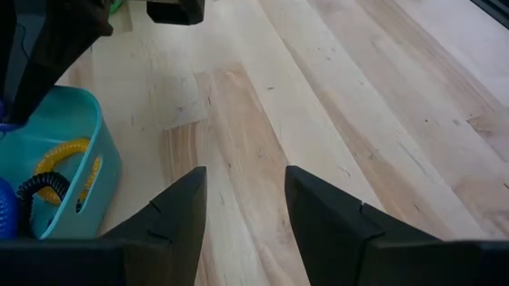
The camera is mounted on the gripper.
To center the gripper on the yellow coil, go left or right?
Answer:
left
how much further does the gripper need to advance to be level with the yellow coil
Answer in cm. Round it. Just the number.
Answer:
10
